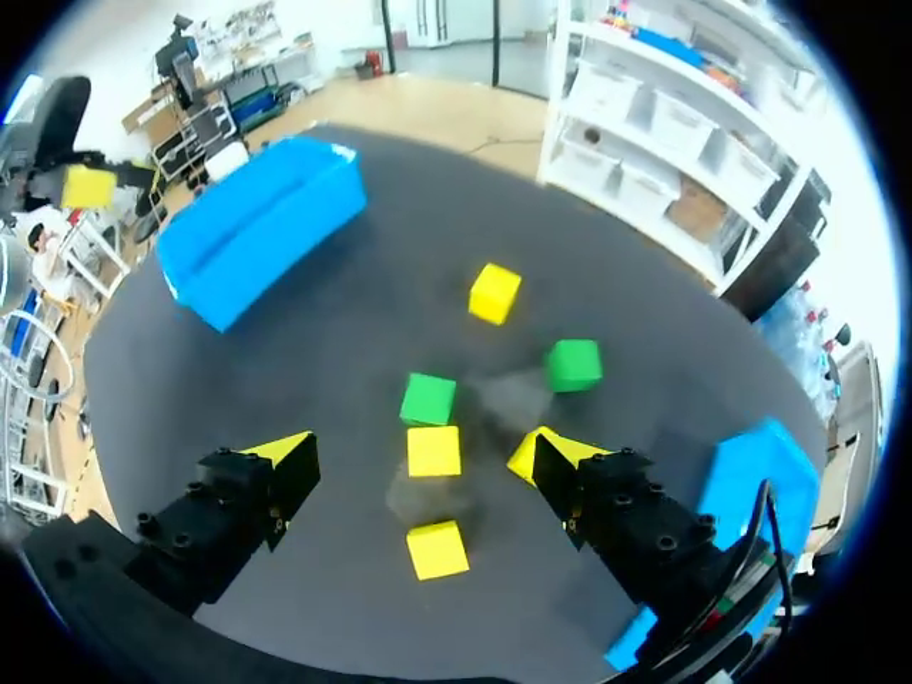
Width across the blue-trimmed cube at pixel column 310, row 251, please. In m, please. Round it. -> not in the image
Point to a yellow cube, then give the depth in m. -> column 435, row 451, 0.17 meters
